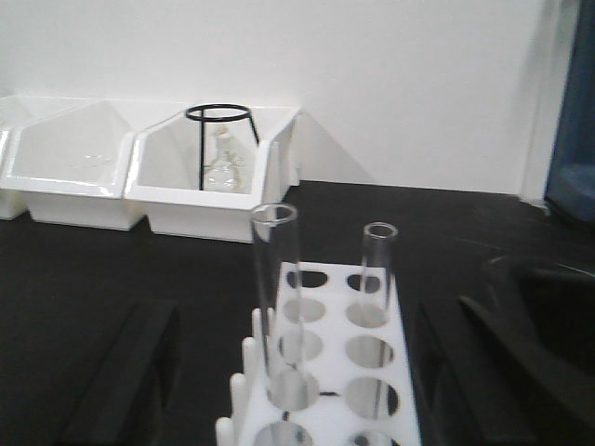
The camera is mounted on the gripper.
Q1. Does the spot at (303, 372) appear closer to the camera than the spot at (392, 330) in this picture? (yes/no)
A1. yes

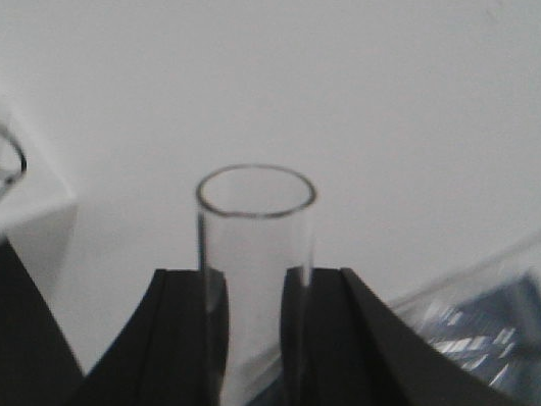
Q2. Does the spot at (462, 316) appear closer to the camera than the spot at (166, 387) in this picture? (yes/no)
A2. no

